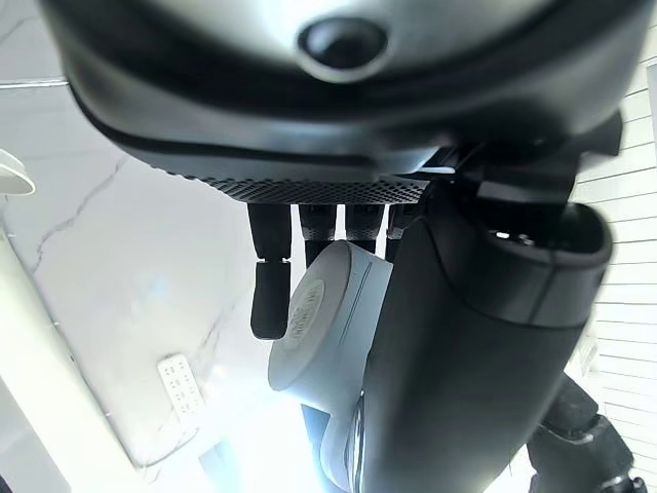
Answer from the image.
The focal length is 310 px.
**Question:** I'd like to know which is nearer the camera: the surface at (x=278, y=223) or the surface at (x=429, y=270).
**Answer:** The surface at (x=429, y=270).

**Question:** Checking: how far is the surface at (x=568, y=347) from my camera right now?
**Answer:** 6.0 centimeters.

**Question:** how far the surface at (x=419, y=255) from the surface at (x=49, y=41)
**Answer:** 101.2 centimeters.

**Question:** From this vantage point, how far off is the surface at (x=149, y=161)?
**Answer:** 6.5 centimeters.

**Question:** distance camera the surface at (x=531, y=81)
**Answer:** 4.5 centimeters.

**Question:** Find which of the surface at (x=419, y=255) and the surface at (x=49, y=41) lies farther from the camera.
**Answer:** The surface at (x=49, y=41).

